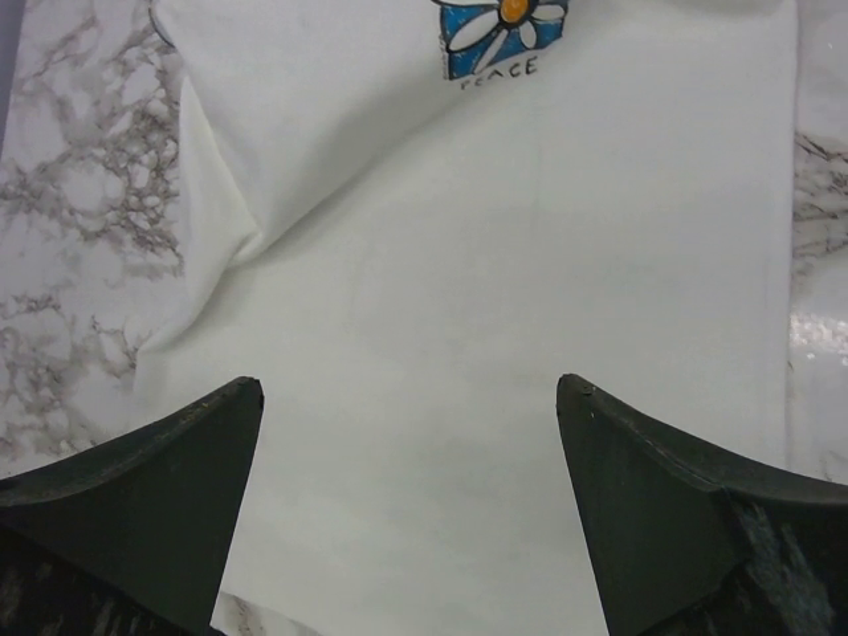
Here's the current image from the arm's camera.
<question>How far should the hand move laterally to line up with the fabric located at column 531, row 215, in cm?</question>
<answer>Right 7 centimetres.</answer>
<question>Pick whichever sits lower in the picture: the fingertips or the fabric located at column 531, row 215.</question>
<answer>The fingertips.</answer>
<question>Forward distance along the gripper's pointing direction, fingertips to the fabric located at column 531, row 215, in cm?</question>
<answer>Approx. 16 centimetres.</answer>
